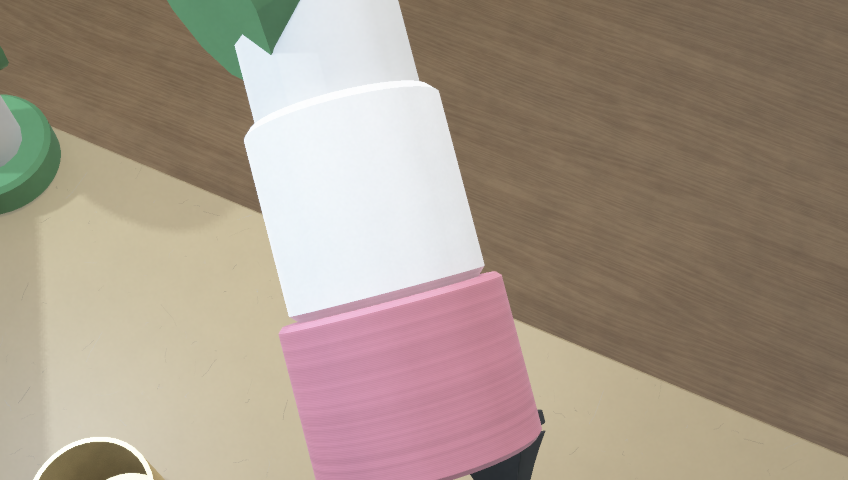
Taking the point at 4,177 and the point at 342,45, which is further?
the point at 4,177

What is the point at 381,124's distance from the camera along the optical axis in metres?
0.297

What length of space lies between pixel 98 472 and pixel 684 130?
1217mm

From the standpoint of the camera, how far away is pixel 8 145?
29.18 inches

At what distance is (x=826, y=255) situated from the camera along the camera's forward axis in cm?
147.4

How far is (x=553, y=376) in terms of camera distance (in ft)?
2.341

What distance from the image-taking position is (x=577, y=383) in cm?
71.1

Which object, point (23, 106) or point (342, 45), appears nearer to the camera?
point (342, 45)

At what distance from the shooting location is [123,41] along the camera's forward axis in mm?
1638

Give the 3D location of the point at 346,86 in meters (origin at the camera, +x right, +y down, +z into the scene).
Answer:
(-0.026, -0.051, 0.301)

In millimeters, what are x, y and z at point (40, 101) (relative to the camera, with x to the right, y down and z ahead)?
(-664, -240, 1570)

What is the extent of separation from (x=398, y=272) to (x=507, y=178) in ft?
4.085

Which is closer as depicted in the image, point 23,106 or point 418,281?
point 418,281

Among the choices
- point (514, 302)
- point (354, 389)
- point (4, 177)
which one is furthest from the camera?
point (514, 302)

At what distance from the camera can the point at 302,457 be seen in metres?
0.677

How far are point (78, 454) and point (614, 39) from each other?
132.5cm

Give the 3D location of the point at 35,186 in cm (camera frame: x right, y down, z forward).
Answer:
(-32.6, -4.5, 76.1)

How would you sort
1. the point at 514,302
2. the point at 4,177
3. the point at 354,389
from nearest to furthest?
the point at 354,389, the point at 4,177, the point at 514,302

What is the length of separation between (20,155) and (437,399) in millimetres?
590

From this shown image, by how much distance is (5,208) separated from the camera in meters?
0.758

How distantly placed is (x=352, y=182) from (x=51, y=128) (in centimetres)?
57.8

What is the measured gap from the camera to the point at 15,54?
63.63 inches

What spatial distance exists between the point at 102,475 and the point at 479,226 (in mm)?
909
